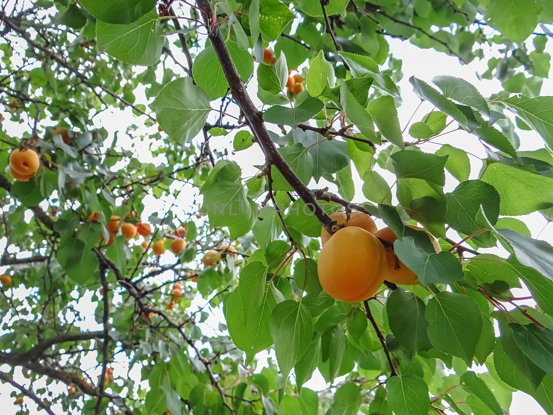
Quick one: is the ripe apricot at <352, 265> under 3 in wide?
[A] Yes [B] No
[A] Yes
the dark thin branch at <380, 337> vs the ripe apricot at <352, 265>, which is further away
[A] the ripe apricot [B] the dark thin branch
[B] the dark thin branch
